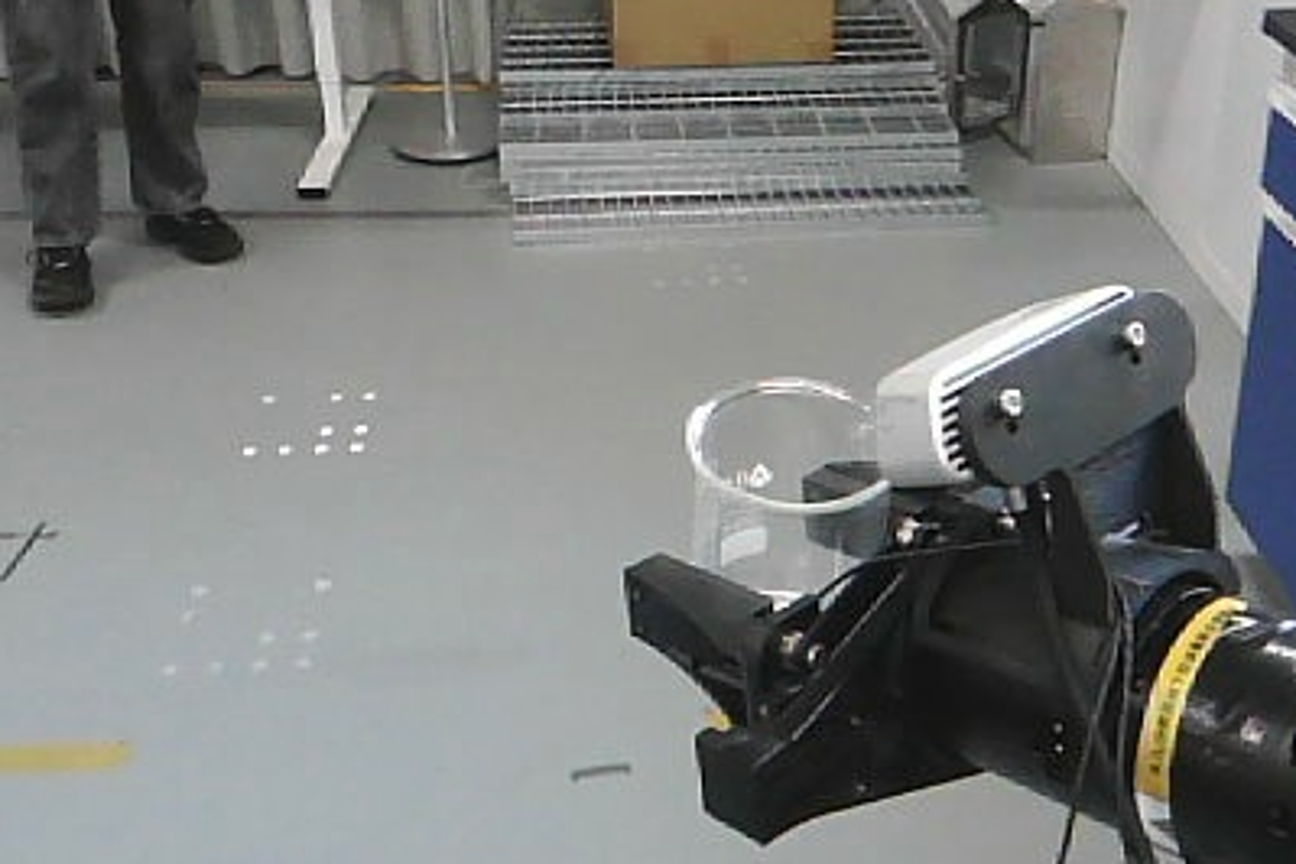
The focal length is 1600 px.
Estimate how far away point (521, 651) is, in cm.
206.3
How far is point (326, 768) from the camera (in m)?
1.887
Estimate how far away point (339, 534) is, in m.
2.282
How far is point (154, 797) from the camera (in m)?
1.829
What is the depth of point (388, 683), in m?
2.033
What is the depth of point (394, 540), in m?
2.262
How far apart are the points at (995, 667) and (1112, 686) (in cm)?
2.8
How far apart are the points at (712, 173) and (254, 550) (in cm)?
130.9
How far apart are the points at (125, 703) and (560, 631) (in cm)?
53.8
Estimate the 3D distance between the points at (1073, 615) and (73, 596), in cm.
219.1
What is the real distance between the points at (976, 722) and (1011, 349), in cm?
9.1
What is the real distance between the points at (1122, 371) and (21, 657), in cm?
205.0
